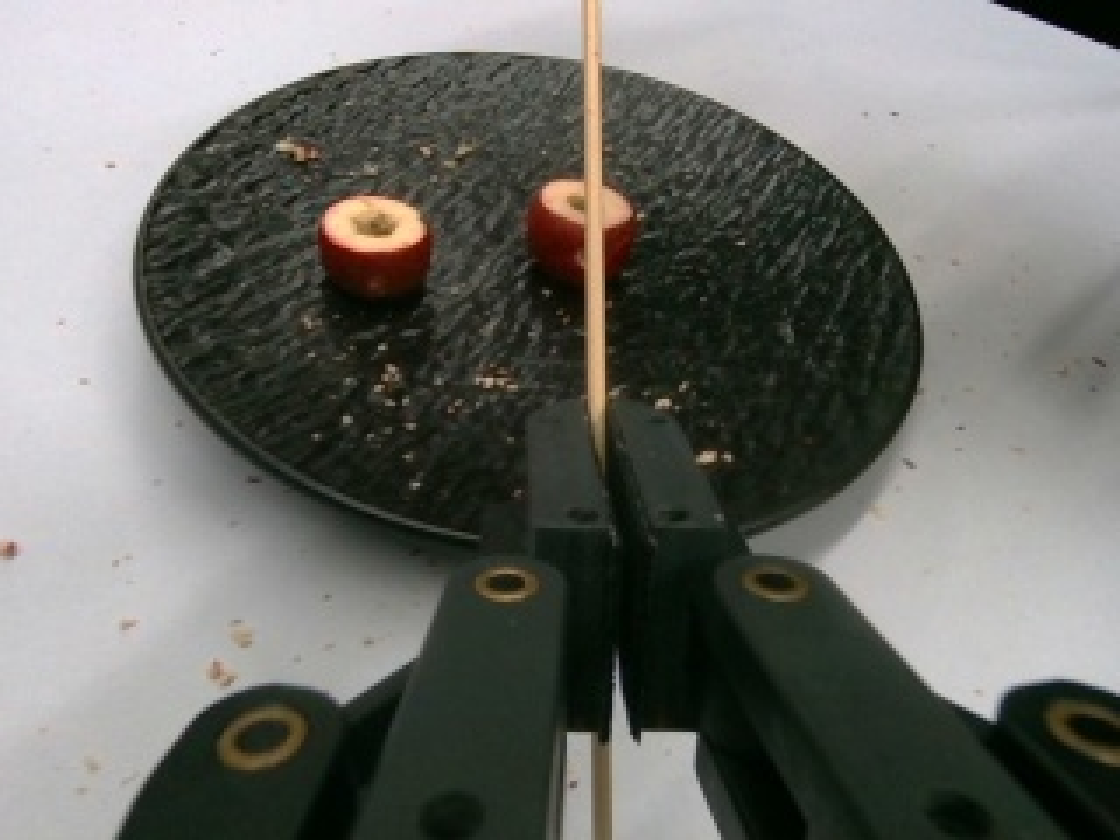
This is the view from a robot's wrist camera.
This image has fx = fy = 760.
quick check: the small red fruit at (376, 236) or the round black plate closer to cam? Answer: round black plate
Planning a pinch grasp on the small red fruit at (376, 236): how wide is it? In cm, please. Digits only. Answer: 2.8
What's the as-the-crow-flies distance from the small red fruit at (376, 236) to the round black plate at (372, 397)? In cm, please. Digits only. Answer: 5.3
